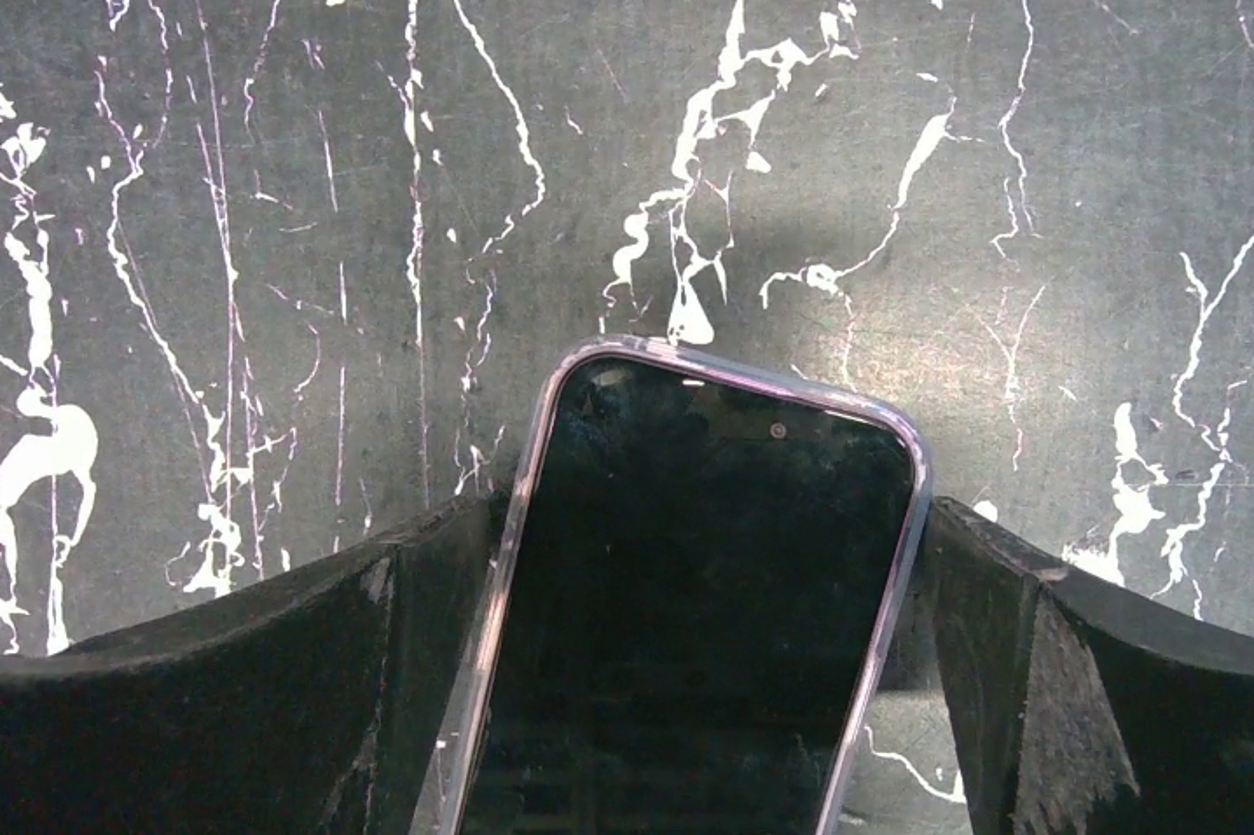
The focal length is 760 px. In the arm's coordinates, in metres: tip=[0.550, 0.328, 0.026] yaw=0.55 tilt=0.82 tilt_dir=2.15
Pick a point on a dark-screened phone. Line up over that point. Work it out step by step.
Dark-screened phone: pixel (716, 455)
Where the gripper would land: (698, 513)
Offset right in the picture ≈ 0.004 m
Offset up in the picture ≈ 0.012 m
Picture right, in the arm's axes = (cos(yaw), sin(yaw)) = (cos(0.55), sin(0.55)) = (0.853, 0.523)
Picture up, in the arm's axes = (-sin(yaw), cos(yaw)) = (-0.523, 0.853)
Move = offset right × picture right + offset up × picture up = 0.004 × (0.853, 0.523) + 0.012 × (-0.523, 0.853) = (-0.003, 0.012) m
New position = tip + move = (0.550, 0.328) + (-0.003, 0.012) = (0.547, 0.340) m
Length of the move = √((-0.003)² + 0.012²) = 0.012 m
Lined up to begin with (within 0.02 m)? 0.012 < 0.02, so yes
